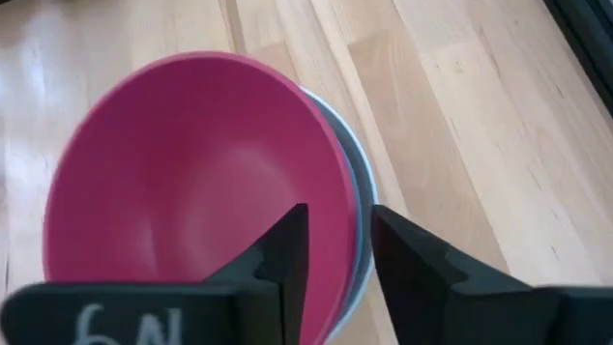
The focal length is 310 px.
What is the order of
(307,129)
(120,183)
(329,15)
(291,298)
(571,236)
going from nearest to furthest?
1. (291,298)
2. (307,129)
3. (120,183)
4. (571,236)
5. (329,15)

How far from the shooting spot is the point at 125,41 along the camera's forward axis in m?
0.297

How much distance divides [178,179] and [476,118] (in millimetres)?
212

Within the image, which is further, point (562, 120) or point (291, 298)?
point (562, 120)

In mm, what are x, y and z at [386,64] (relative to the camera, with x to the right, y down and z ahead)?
(64, -87, 250)

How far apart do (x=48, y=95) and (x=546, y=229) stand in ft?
1.425

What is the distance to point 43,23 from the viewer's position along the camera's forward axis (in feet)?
1.043

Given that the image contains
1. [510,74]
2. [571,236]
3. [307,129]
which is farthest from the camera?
[510,74]

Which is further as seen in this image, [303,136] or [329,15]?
[329,15]

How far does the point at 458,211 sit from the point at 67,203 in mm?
234

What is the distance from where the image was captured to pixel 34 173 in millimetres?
281

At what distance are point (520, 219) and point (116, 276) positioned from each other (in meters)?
0.251

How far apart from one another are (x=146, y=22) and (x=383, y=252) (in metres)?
0.323

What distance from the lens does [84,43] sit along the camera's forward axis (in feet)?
0.997

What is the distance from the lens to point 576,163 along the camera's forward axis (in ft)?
0.699

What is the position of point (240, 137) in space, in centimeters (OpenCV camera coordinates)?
(-3.9, -2.1, 18.5)

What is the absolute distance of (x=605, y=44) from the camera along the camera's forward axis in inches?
8.39

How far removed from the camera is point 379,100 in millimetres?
244

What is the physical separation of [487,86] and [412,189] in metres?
0.098

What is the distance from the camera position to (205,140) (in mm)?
186

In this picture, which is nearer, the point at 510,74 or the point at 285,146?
the point at 285,146

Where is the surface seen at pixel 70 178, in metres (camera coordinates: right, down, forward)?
(-0.118, 0.003, 0.153)

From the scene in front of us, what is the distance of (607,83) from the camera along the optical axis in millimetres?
214
